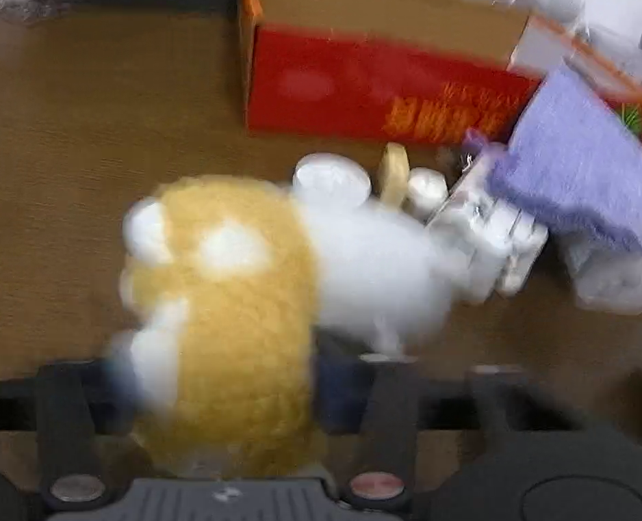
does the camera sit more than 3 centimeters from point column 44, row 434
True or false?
true
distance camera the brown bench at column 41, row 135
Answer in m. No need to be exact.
The distance from the camera to the brown bench at column 41, row 135 is 0.26 meters.
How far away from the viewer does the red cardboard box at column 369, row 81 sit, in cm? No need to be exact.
From the viewpoint of this photo, the red cardboard box at column 369, row 81 is 29 centimeters away.
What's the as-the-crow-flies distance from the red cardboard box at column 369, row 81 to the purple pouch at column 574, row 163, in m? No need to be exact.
The distance from the red cardboard box at column 369, row 81 to the purple pouch at column 574, row 163 is 0.13 meters.
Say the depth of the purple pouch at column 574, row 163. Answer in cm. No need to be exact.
The purple pouch at column 574, row 163 has a depth from the camera of 25 centimeters.
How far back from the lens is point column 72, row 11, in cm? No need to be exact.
Point column 72, row 11 lies at roughly 43 centimeters from the camera.
